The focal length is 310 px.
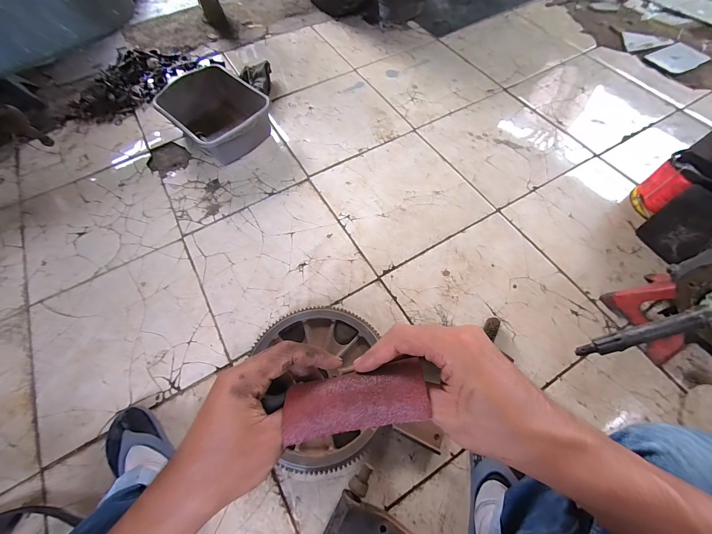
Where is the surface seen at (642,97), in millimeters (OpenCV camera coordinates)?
(996, -589, 1062)

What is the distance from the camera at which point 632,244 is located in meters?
0.807

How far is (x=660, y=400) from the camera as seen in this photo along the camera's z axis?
2.100 ft

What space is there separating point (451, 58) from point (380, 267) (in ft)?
3.161

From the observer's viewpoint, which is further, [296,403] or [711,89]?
[711,89]

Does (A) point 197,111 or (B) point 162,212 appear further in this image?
(A) point 197,111

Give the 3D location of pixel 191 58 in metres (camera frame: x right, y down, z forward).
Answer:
(-0.667, -0.843, 1.236)

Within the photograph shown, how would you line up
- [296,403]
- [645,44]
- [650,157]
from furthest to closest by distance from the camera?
[645,44] → [650,157] → [296,403]

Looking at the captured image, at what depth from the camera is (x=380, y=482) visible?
58.4 cm

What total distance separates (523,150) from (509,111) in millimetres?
187

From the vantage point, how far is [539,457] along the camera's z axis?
17.3cm

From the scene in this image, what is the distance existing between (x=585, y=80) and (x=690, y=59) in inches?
15.02

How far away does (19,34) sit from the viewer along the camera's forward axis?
37.1 cm

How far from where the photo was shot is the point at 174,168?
995 millimetres

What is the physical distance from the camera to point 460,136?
101.6cm

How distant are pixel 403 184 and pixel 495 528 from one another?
2.598ft

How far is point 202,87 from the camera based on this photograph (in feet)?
3.336

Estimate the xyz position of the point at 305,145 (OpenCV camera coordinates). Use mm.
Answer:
(-164, -397, 997)

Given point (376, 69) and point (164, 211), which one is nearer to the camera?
point (164, 211)

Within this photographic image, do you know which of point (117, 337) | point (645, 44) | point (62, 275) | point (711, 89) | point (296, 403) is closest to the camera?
point (296, 403)

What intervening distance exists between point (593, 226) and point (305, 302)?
802 mm

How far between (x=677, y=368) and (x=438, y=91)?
1.046 meters

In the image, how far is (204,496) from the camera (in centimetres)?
18.1
